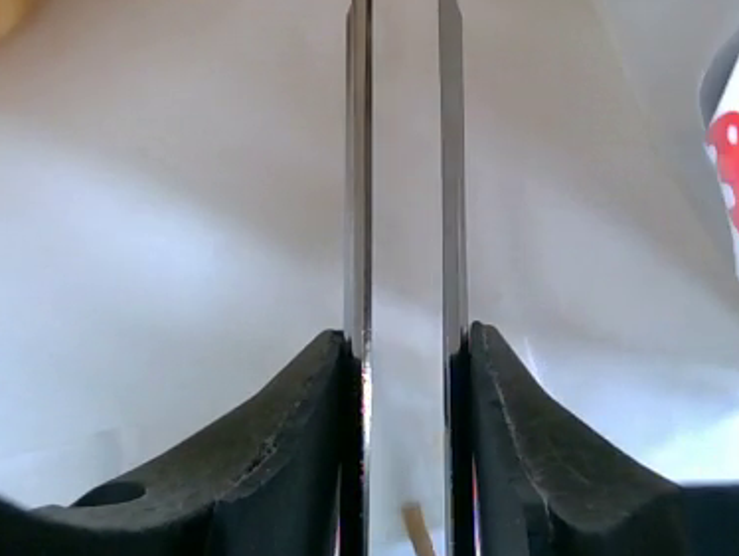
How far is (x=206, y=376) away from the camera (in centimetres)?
23.3

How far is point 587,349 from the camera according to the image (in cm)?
22.0

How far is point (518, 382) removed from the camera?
0.111 meters

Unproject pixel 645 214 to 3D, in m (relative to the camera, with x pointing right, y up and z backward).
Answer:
(0.083, 0.019, -0.227)

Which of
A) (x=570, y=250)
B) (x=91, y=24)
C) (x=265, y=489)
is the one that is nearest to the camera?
(x=265, y=489)

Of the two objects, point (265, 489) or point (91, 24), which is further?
point (91, 24)

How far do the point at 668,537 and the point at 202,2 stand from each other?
26.0cm

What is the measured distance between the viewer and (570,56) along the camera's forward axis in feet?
0.794

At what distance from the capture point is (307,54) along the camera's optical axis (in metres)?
0.253

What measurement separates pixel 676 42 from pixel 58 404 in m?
0.218

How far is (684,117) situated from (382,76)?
0.096 meters

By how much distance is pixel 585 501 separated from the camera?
7.0 cm

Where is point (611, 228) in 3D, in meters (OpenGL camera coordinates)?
(0.072, 0.015, -0.228)

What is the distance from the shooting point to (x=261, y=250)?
0.786 ft

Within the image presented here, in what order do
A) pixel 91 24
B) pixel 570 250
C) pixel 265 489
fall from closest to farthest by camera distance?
pixel 265 489 < pixel 570 250 < pixel 91 24

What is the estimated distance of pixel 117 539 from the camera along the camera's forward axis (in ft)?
0.145

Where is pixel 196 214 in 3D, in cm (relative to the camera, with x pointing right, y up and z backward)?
(-5.3, 2.0, -24.4)

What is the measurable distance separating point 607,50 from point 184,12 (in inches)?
5.50

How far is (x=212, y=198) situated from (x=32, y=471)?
0.308 feet

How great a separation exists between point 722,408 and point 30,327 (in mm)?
204

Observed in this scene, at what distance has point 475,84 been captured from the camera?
244 mm

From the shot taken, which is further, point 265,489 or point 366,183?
point 366,183

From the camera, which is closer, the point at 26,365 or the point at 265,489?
the point at 265,489
